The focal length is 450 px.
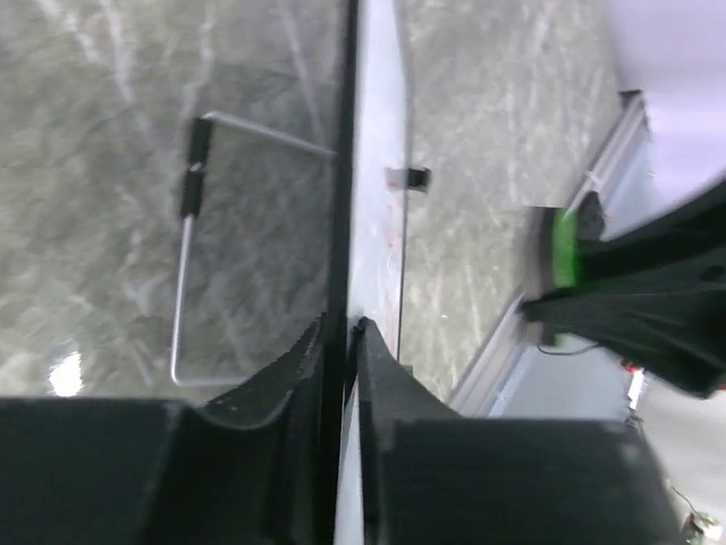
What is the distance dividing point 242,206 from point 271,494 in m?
0.23

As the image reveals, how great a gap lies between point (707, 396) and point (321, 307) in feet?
0.73

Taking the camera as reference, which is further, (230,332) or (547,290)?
(230,332)

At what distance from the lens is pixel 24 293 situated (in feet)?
0.67

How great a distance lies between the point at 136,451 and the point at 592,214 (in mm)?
629

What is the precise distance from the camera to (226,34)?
246 millimetres

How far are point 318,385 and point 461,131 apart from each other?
0.33m

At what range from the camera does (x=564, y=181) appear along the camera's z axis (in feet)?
1.72

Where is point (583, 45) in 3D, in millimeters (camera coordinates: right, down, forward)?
(255, -263, 503)

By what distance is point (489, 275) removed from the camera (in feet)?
1.48

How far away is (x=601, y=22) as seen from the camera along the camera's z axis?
0.52 metres

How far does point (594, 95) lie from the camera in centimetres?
54.2

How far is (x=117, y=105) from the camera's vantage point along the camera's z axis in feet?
0.71

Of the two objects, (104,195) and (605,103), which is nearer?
(104,195)

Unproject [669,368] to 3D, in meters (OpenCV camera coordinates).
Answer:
(0.132, 0.040, 0.188)

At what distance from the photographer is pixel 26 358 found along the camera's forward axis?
0.689ft

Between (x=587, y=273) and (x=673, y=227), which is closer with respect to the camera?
(x=673, y=227)
